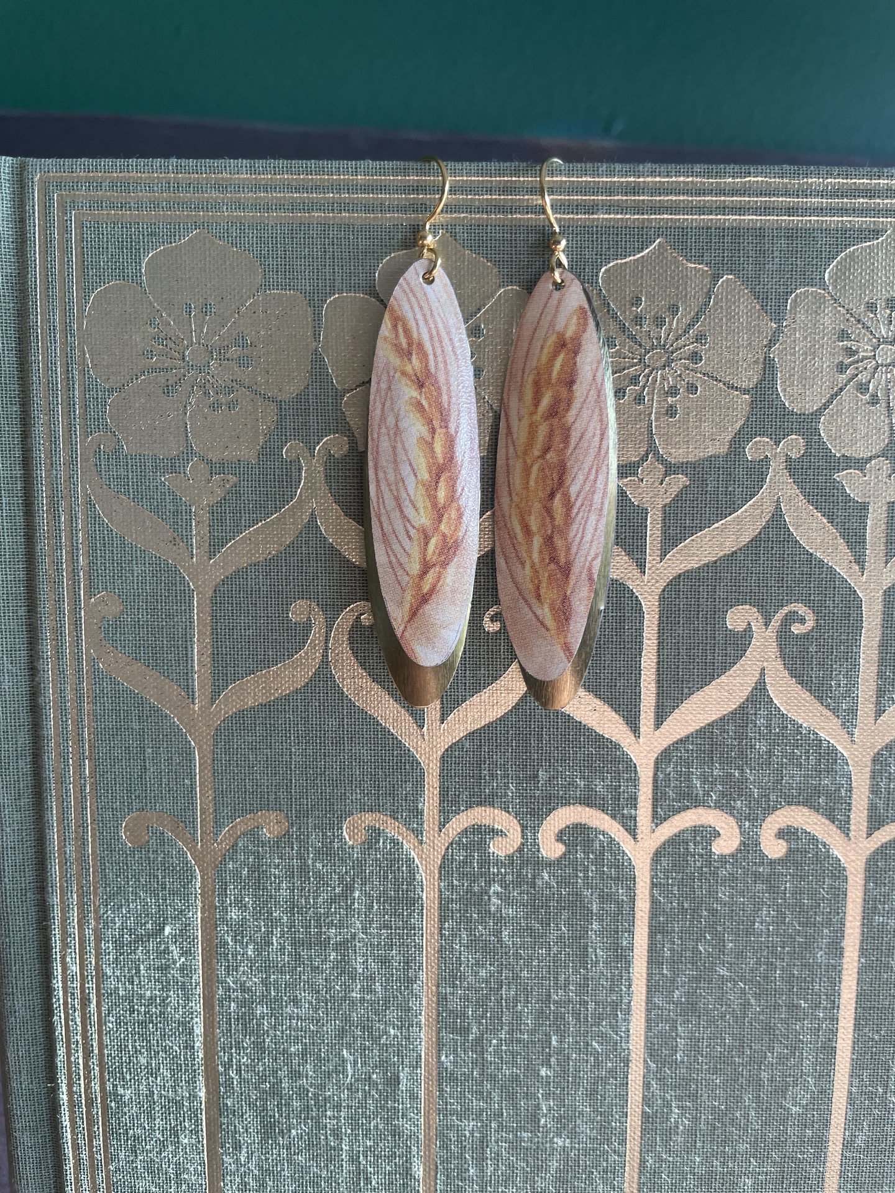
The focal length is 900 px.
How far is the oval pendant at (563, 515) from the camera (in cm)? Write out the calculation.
Edges: (563, 269), (563, 707)
Physical size ≈ 6.7 cm
Apparent size = 707 − 269 = 438 px
Distance from the camera = focal length × physical size ÷ apparent size = 900 × 6.7 ÷ 438 = 13.8 cm
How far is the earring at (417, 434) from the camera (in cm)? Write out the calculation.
Edges: (441, 161), (441, 693)
Physical size ≈ 8.3 cm
Apparent size = 693 − 161 = 532 px
Distance from the camera = focal length × physical size ÷ apparent size = 900 × 8.3 ÷ 532 = 14.0 cm
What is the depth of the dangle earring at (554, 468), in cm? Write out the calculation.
Edges: (554, 159), (522, 674)
Physical size ≈ 8.0 cm
Apparent size = √((554 − 522)² + (674 − 159)²) = 516 px
Distance from the camera = focal length × physical size ÷ apparent size = 900 × 8.0 ÷ 516 = 14.0 cm
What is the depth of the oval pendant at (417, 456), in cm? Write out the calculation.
Edges: (423, 260), (423, 706)
Physical size ≈ 6.9 cm
Apparent size = 706 − 260 = 446 px
Distance from the camera = focal length × physical size ÷ apparent size = 900 × 6.9 ÷ 446 = 13.9 cm
